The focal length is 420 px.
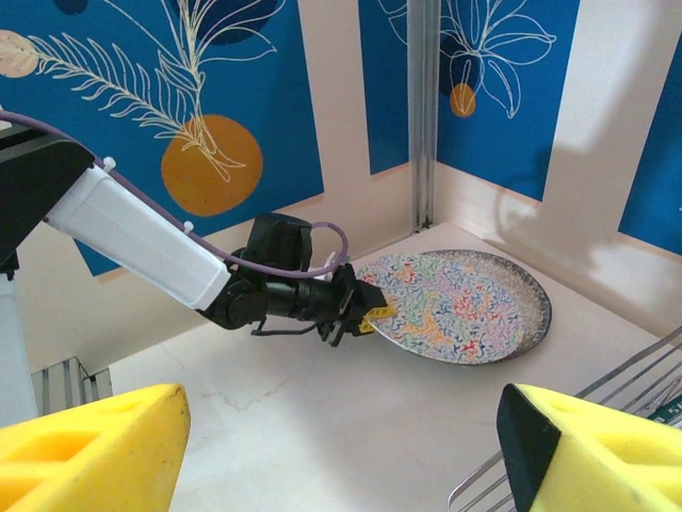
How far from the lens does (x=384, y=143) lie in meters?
0.824

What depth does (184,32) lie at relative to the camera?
562mm

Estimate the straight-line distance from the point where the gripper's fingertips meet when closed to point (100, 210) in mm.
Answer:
300

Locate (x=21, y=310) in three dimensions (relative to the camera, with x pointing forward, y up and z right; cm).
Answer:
(60.4, -8.0, -46.2)

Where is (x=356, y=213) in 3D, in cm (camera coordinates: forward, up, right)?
(86.5, 8.7, 3.6)

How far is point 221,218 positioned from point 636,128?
613 mm

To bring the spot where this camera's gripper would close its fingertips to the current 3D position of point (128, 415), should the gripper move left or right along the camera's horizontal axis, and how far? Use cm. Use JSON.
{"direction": "left", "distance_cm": 3.9}

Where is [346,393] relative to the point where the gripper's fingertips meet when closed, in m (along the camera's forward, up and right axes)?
(0.473, -0.152, 0.009)

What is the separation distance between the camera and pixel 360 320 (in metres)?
0.552

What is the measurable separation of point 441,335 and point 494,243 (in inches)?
11.93

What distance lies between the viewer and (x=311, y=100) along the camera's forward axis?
0.702m

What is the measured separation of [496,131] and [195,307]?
1.883ft

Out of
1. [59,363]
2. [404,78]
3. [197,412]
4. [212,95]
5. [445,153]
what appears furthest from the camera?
[445,153]

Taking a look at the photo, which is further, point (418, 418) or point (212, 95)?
point (212, 95)

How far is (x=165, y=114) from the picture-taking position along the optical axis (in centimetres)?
59.3

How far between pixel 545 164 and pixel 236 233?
522 millimetres

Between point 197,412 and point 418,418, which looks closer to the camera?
point 418,418

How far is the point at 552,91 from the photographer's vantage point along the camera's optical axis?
602mm

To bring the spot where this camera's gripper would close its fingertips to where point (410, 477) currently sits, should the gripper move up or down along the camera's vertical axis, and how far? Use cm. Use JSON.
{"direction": "down", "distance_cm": 21.2}

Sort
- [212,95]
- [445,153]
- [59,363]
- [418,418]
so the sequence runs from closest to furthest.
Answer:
[418,418], [212,95], [59,363], [445,153]

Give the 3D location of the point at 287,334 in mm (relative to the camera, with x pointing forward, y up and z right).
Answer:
(671, -125, -83)

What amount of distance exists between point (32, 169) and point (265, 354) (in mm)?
435

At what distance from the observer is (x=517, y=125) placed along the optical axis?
2.209 feet

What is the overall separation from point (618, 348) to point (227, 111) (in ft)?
2.172

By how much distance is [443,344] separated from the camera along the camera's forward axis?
0.582 metres

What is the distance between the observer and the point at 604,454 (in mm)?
62
